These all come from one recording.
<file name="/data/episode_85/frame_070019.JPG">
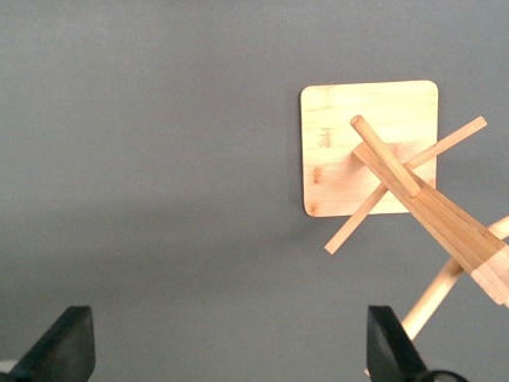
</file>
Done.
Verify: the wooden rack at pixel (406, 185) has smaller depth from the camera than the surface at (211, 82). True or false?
True

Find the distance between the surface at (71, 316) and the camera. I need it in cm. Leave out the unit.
14.1

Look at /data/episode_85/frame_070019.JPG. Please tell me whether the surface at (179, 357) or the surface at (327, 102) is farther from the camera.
surface at (179, 357)

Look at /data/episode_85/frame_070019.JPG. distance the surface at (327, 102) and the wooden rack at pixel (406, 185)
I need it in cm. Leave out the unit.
22.4

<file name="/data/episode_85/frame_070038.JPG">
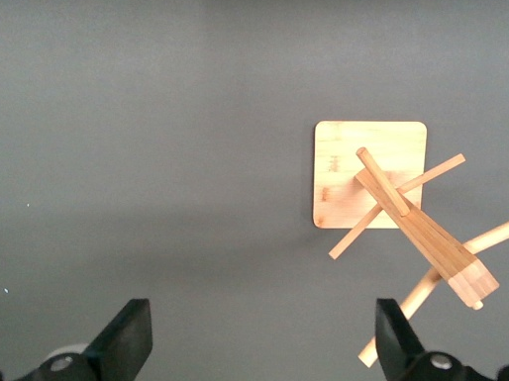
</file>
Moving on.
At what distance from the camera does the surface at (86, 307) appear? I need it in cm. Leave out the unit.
64.3

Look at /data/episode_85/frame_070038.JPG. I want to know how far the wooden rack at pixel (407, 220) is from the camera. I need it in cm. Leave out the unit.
33.0

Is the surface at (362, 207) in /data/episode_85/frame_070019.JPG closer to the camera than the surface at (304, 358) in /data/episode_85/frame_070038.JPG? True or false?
True

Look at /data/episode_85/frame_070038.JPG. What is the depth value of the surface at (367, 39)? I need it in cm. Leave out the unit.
51.8

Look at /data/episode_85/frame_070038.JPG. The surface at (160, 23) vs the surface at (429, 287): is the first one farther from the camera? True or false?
True

